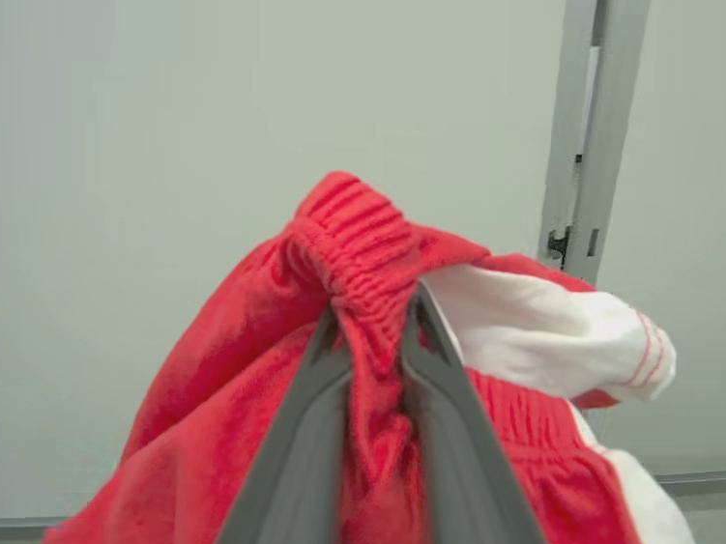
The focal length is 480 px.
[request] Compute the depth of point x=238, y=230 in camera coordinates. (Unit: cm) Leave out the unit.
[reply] 52.0
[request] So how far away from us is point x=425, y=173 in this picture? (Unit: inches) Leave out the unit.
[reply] 19.5
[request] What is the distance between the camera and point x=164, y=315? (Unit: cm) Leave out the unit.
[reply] 56.3
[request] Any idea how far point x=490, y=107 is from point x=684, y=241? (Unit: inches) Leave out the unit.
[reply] 10.9
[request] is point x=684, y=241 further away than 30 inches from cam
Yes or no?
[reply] No.
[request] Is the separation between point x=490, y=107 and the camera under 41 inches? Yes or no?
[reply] Yes.
